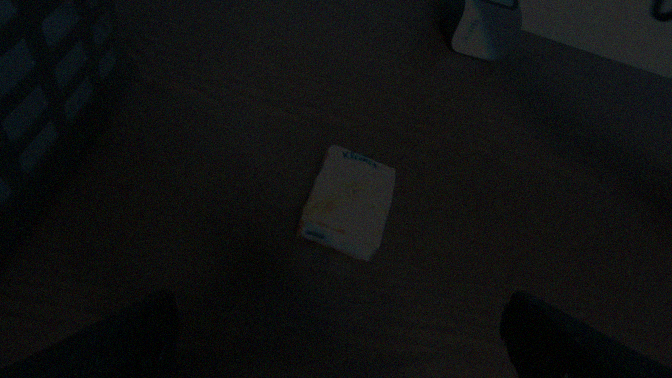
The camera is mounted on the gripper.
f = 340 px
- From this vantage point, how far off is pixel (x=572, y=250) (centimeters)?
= 29.9
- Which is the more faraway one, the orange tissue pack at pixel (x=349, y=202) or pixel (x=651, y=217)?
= pixel (x=651, y=217)
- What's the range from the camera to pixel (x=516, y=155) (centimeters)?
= 35.5
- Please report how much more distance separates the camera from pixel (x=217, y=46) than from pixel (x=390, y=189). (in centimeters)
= 7.8
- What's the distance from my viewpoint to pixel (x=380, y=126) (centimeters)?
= 31.6
